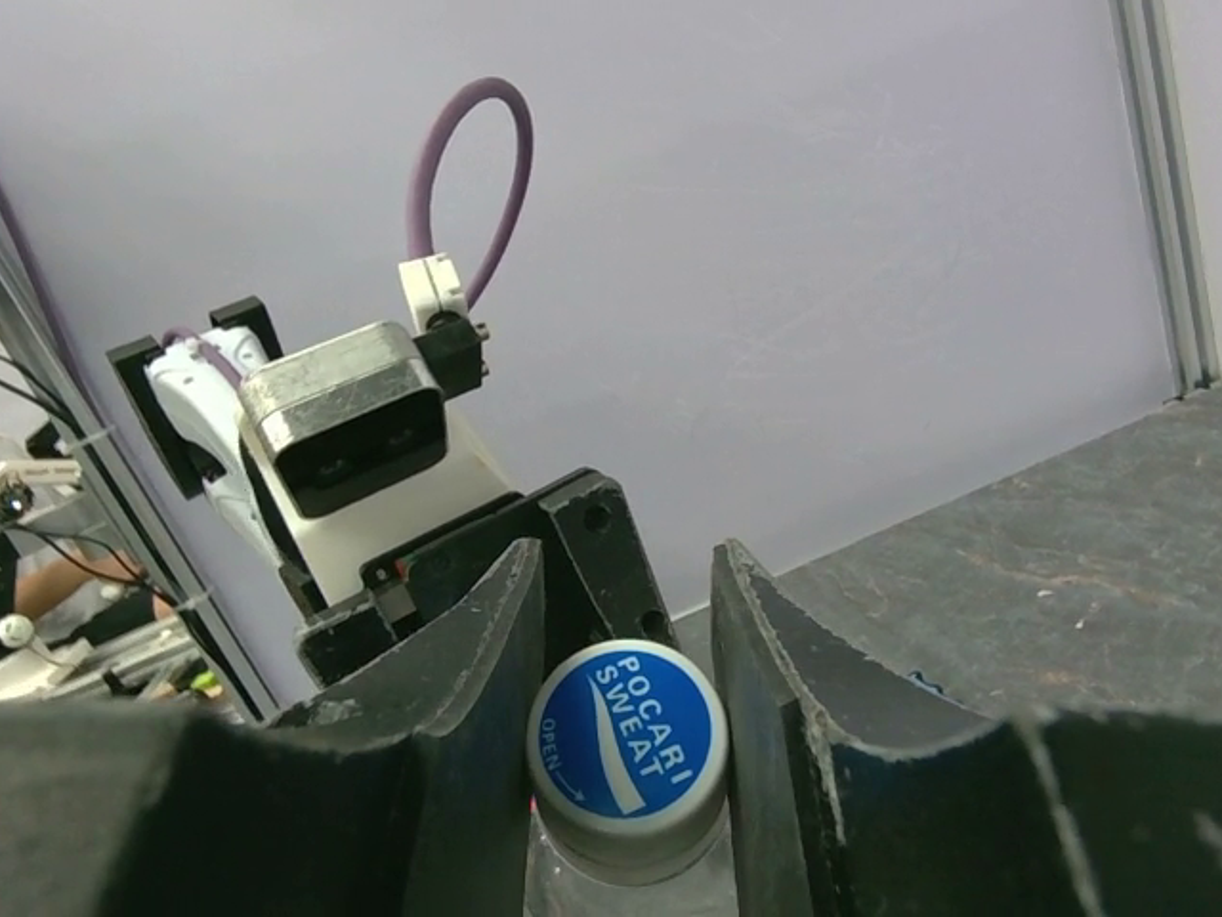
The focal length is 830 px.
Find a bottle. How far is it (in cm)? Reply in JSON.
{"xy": [629, 725], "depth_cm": 11.4}
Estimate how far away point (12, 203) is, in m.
0.671
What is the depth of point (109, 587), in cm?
134.9
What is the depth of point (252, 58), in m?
0.668
